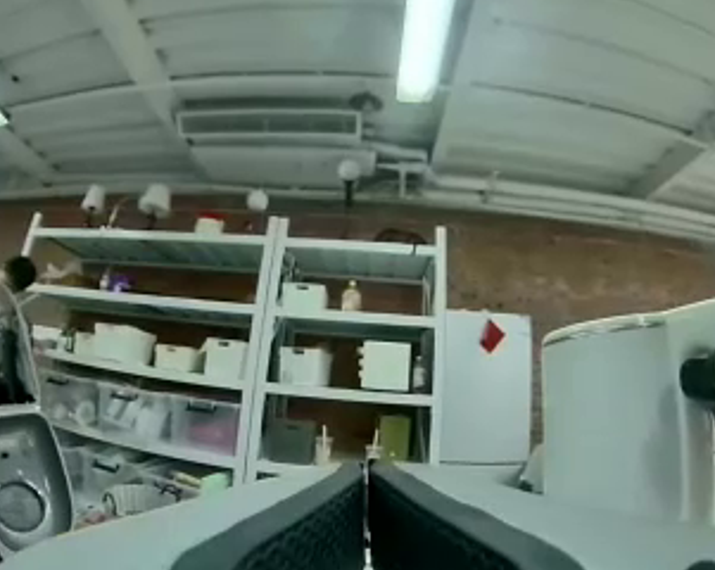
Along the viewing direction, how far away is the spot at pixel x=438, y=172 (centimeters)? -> I'd say 283.0 cm.
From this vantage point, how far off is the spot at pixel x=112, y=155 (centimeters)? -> It's roughly 293.5 cm from the lens.
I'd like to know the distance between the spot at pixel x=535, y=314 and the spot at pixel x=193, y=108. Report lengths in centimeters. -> approx 299.5 cm
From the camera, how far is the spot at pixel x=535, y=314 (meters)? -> Looks like 2.594 m.
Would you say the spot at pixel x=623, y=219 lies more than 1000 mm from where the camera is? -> Yep
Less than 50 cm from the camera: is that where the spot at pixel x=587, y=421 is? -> Yep
